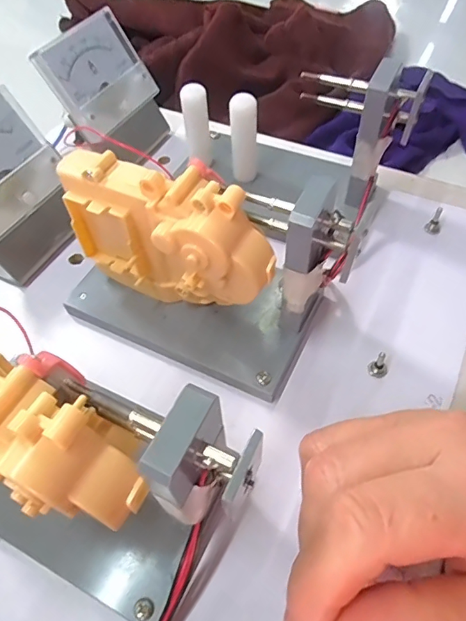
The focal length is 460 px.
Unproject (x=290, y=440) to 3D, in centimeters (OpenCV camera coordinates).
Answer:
(2.6, 5.7, 20.4)

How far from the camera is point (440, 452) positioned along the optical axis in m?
0.141

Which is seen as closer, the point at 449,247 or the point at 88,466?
the point at 88,466

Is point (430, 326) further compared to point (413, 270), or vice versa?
point (413, 270)

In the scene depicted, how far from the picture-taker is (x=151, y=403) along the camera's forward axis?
21.7 cm

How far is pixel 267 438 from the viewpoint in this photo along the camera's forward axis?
0.205 meters

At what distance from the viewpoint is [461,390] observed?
0.213 metres

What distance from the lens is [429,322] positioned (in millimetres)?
234

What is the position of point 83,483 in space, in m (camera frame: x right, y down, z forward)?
(-0.043, 0.050, 0.133)

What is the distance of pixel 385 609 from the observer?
12.8 centimetres

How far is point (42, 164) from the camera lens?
25.6 centimetres

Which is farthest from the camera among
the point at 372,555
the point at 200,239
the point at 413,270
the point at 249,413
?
the point at 413,270

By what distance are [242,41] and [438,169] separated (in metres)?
0.234

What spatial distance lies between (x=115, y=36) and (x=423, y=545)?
0.313m

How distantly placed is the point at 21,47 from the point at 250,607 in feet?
2.092

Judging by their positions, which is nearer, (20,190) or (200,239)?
(200,239)

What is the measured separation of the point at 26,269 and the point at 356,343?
18.4 cm

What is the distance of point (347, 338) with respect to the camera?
9.16 inches

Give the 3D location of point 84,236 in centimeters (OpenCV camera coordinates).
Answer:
(-7.1, -3.5, 22.0)

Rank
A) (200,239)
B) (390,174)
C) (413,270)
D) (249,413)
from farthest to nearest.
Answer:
(390,174)
(413,270)
(249,413)
(200,239)

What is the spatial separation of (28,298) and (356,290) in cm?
18.2

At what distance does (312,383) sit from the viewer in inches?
8.64

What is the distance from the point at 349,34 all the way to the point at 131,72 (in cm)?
31.8
